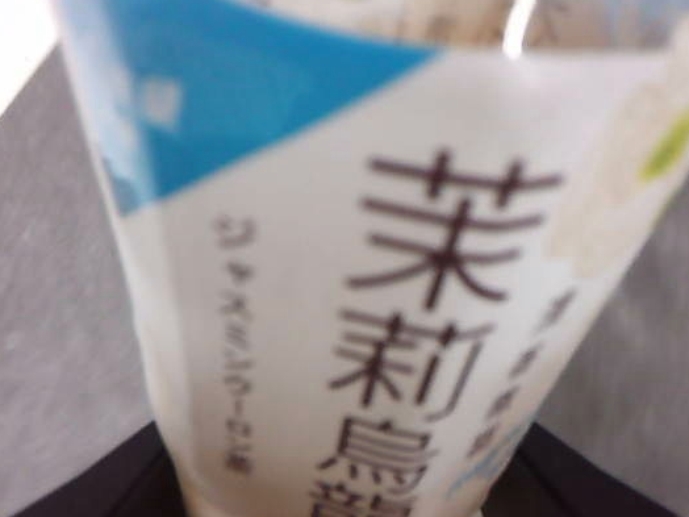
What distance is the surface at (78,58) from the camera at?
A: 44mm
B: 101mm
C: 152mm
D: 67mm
D
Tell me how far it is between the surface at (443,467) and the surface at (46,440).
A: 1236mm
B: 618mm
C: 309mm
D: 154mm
C
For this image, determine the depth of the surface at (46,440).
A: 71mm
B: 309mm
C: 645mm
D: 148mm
B
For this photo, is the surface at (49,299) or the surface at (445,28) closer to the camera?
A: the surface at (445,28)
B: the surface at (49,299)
A
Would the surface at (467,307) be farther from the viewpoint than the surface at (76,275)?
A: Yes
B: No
B
